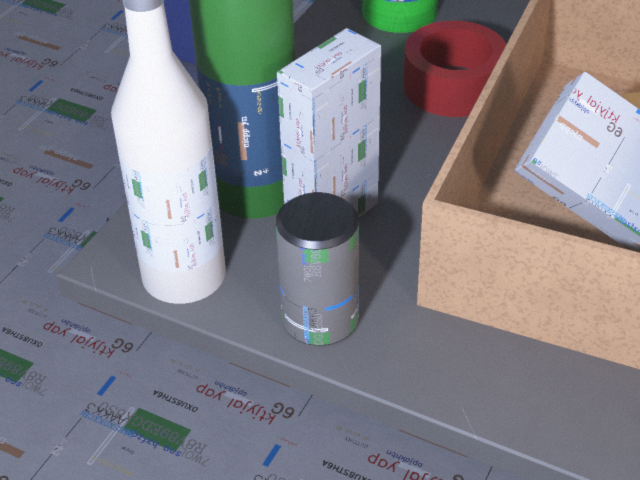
### Straight-line distance, the can @ (318, 267) to the box @ (332, 120)? (in m) Leave out the unit.
0.143

### camera to the can @ (318, 267) distance pls
(in m) Leave out the unit.
0.890

### Would you say the box @ (332, 120) is behind the spot at (36, 181), depth-wise, from the camera's view? (yes/no)
no

### Guess how far the spot at (219, 182) is from the lens. (in m) Leave out the unit.
1.061

### Please identify which of the spot at (413, 248) and the spot at (109, 154) is nearest the camera.
spot at (413, 248)

### Which one is more distant from the lens: the spot at (111, 94) or the spot at (310, 310)?
spot at (111, 94)

### Work out how far the spot at (600, 69) is from the camera's viewpoint. (in m) Leave out the unit.
1.223

